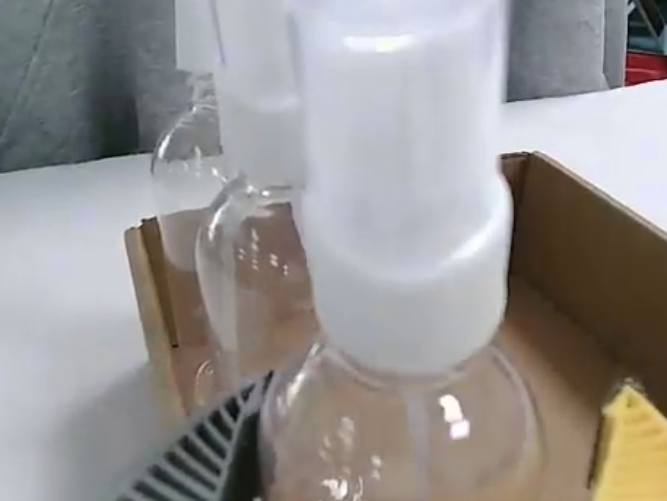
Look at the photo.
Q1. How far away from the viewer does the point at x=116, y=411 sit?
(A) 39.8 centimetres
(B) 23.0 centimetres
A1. B

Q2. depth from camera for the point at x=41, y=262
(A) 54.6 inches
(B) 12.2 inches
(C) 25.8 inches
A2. B

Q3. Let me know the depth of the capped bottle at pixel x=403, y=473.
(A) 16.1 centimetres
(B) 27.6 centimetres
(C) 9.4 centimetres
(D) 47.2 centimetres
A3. C

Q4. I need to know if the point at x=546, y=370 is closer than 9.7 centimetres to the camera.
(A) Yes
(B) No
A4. B

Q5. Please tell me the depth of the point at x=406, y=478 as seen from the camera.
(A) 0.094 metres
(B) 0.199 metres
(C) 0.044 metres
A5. A

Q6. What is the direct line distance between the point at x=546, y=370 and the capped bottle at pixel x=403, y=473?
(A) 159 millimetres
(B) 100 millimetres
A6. A

